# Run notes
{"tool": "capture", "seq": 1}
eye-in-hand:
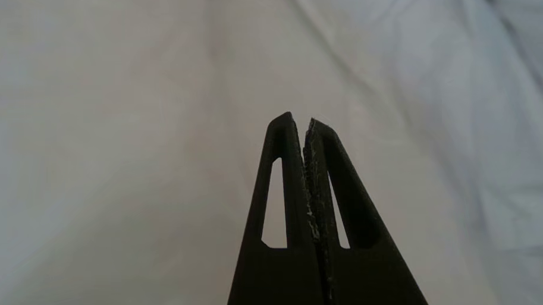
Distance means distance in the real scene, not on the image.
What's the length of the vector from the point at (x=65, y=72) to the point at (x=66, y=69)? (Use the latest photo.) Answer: About 0.3 centimetres
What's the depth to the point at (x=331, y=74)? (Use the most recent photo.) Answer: About 36.5 centimetres
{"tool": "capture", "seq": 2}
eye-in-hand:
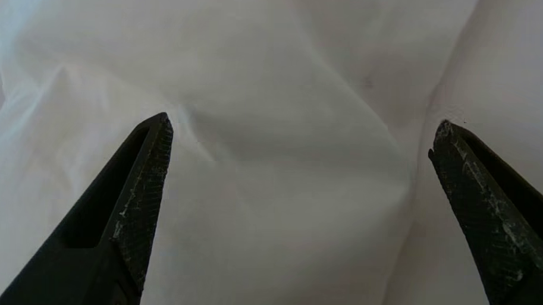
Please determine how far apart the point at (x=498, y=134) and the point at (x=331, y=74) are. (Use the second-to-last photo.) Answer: About 16.9 centimetres
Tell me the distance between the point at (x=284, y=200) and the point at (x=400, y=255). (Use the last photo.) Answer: About 4.9 centimetres
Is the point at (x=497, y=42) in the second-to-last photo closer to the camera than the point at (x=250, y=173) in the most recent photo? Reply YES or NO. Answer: NO
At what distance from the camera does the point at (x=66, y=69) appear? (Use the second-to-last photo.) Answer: About 23.7 centimetres
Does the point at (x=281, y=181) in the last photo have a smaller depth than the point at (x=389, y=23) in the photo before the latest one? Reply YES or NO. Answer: YES
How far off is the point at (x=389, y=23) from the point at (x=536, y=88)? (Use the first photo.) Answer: About 12.5 centimetres
